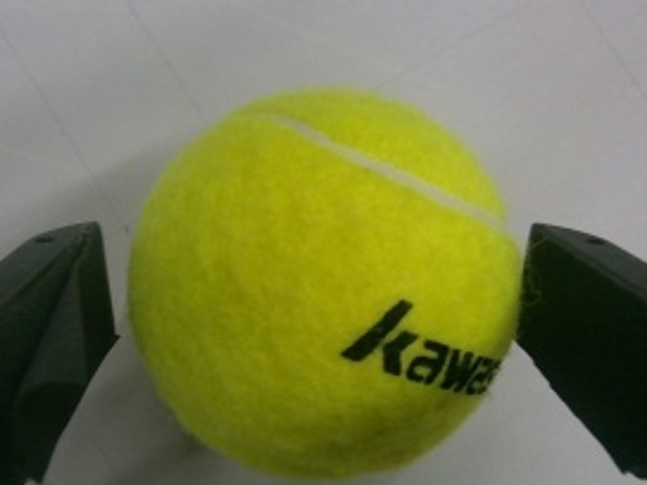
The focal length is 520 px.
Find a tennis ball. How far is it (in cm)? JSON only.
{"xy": [327, 260], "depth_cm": 6.4}
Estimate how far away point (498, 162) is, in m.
0.14
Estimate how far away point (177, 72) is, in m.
0.13
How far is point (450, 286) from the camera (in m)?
0.07
